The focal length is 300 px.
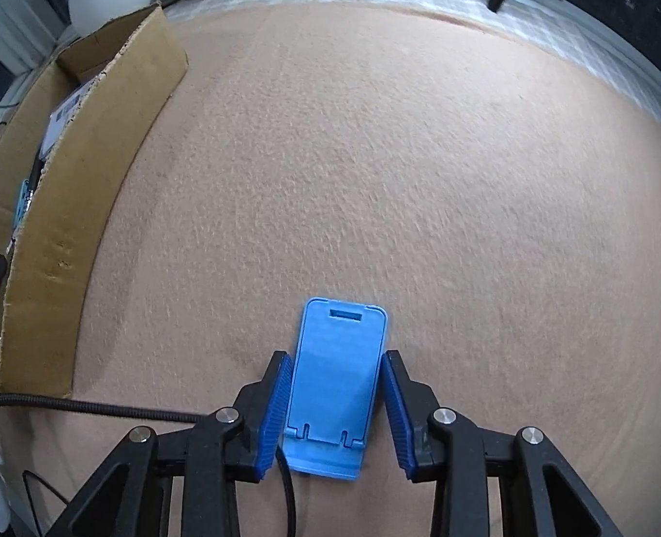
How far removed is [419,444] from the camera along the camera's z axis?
0.065 meters

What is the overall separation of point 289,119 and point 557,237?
0.166 metres

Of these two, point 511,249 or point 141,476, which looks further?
point 511,249

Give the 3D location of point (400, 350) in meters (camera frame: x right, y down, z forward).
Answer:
(0.031, 0.036, 0.124)

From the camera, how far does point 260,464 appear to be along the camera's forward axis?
62mm

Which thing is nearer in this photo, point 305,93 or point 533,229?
point 533,229

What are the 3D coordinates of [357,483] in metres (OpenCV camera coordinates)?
(0.012, 0.098, 0.111)

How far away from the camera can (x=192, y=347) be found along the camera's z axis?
5.08 inches

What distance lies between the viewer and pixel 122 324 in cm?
13.4

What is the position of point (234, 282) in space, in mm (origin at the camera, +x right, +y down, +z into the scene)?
(-45, 6, 135)

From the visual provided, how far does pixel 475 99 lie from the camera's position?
15.4cm

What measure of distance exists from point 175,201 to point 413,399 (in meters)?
0.150

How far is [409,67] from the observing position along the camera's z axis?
0.532 ft

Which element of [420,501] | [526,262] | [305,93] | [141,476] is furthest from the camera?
[305,93]

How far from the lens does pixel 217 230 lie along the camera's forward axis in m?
0.142

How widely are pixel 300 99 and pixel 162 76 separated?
0.329 ft

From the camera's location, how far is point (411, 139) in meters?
0.148

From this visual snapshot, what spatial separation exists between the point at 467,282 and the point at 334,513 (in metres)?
0.128

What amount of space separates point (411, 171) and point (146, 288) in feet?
0.495

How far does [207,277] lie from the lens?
0.136 m

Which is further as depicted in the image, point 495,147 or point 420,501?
point 495,147

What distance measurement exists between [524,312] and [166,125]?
240mm

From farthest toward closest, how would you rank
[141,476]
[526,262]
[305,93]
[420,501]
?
[305,93], [526,262], [420,501], [141,476]
